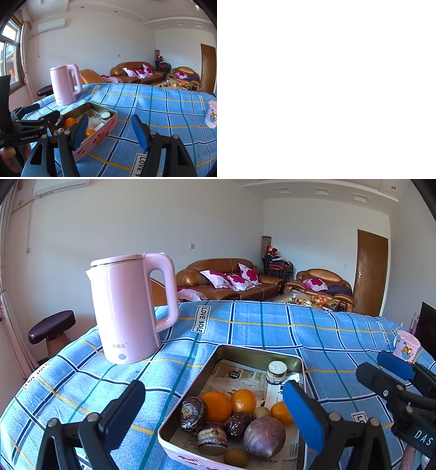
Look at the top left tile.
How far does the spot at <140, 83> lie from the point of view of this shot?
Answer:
210.2 centimetres
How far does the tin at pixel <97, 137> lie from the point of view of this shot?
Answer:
19.0 centimetres
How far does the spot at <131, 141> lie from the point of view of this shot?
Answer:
19.2 centimetres
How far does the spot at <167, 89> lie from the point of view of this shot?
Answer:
35.6 centimetres
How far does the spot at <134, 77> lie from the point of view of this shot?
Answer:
211.5 centimetres
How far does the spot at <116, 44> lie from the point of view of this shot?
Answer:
245.8 centimetres
